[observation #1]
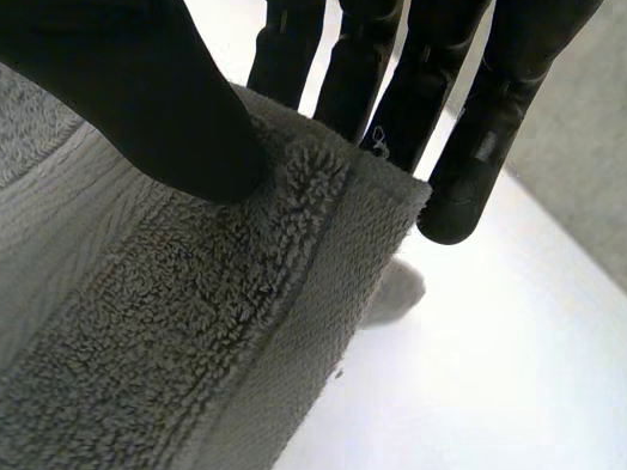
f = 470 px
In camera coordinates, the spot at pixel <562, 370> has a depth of 15.7 inches.
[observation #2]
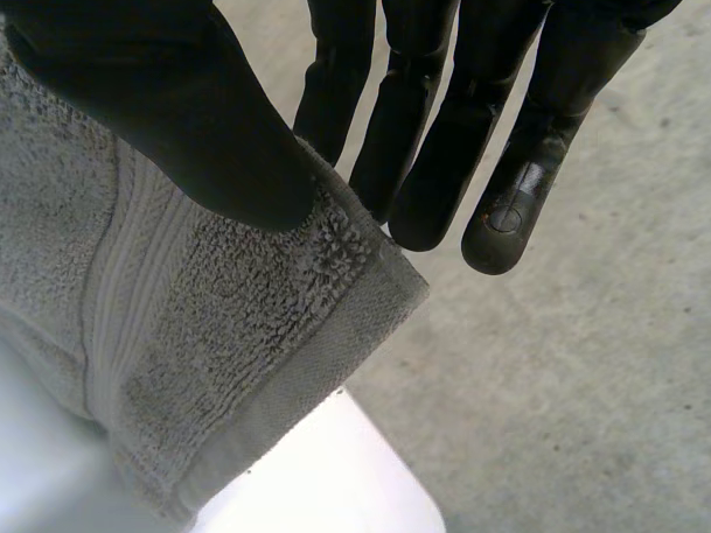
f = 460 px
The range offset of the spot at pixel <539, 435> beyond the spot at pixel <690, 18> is 4.4 inches.
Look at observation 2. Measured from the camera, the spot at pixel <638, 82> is 23.4 inches away.
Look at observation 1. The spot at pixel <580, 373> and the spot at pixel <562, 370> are 1.0 inches apart.
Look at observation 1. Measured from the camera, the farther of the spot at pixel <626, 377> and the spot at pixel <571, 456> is the spot at pixel <626, 377>.
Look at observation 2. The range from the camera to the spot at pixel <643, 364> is 24.8 inches.
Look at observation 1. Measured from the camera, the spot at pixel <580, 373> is 16.2 inches away.
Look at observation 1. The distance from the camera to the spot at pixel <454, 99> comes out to 24.6 inches.
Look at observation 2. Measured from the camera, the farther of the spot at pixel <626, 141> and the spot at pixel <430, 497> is the spot at pixel <430, 497>.
